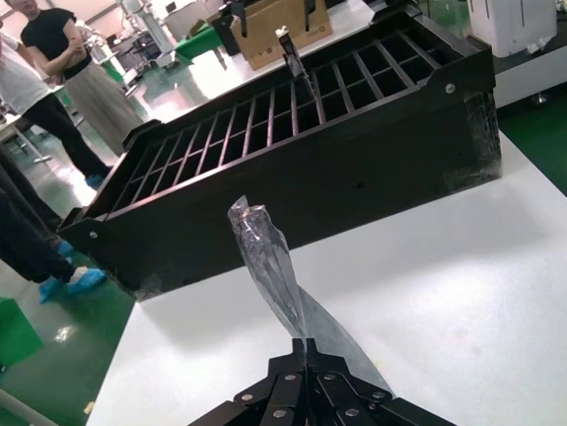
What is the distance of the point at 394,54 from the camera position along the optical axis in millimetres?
618

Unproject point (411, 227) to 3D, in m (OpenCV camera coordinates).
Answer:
(0.158, 0.018, 0.479)

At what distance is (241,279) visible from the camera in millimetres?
548

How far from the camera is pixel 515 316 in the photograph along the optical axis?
34.6 centimetres

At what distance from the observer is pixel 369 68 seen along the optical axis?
0.624 meters

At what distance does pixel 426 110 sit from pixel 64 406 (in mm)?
1805

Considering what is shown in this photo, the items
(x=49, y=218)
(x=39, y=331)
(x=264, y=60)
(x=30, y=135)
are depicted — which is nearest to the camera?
(x=264, y=60)

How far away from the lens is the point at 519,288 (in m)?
0.364

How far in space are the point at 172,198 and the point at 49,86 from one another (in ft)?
10.673

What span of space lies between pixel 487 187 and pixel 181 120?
545 mm

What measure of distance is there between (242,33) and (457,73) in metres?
0.881

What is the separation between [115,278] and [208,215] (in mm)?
189

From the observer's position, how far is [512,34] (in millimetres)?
1498

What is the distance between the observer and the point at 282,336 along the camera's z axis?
447 millimetres

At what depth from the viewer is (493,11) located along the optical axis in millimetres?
1463

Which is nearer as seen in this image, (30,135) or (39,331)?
(39,331)

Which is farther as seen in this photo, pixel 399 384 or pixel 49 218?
pixel 49 218

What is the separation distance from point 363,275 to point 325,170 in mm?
132

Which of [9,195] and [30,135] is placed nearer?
[9,195]

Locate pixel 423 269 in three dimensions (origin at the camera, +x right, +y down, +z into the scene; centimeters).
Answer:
(15.3, 6.2, 42.6)

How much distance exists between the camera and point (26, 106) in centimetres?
290.3

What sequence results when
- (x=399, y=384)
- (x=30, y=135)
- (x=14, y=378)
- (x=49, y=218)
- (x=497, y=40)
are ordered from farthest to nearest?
(x=30, y=135) → (x=49, y=218) → (x=14, y=378) → (x=497, y=40) → (x=399, y=384)

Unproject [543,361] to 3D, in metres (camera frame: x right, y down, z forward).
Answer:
(0.208, 0.119, 0.311)
